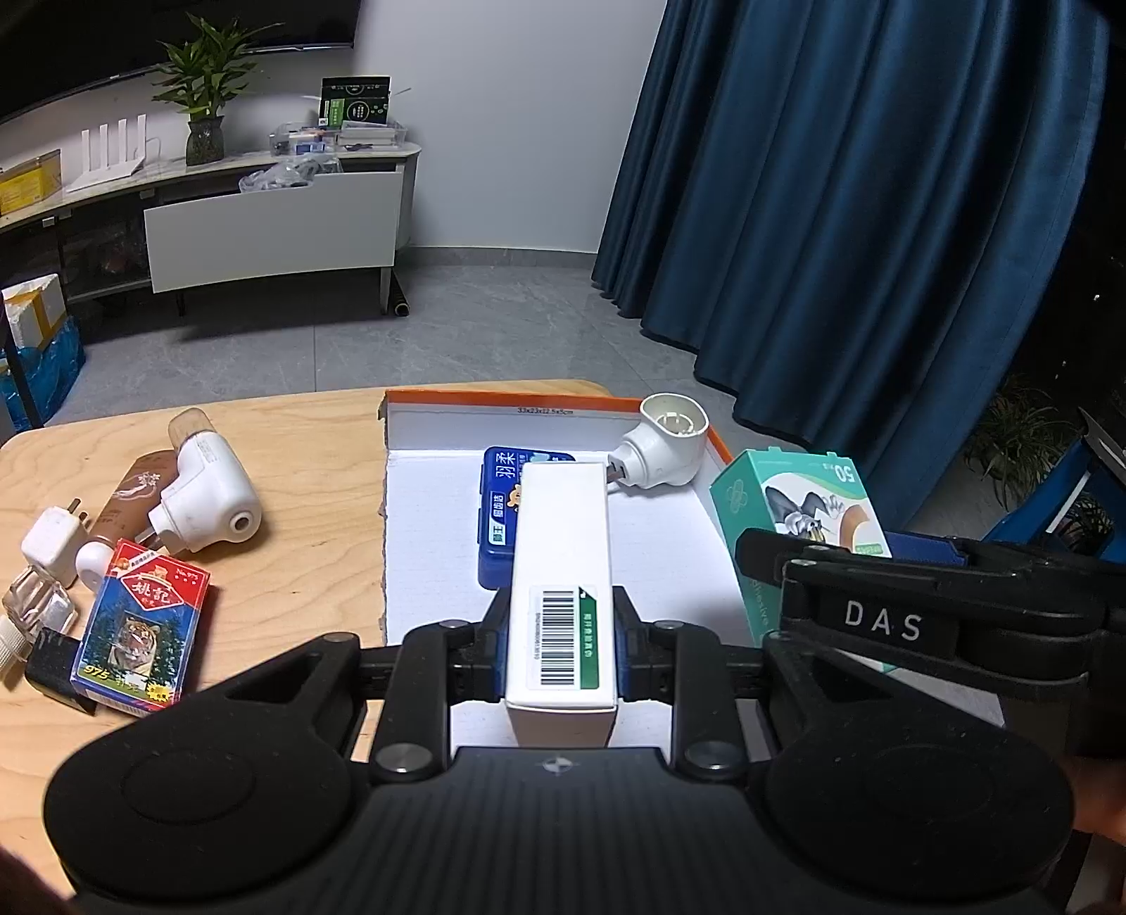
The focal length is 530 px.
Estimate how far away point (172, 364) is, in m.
0.980
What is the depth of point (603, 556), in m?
0.132
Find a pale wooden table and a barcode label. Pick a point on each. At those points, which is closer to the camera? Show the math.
Pale wooden table: pixel (310, 451), depth ≈ 34.0 cm
Barcode label: pixel (566, 640), depth ≈ 11.5 cm
Comparison: 11.5 < 34.0
Closer to the camera: barcode label
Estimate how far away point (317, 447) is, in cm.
34.4
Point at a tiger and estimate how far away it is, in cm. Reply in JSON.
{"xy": [141, 630], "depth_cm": 18.7}
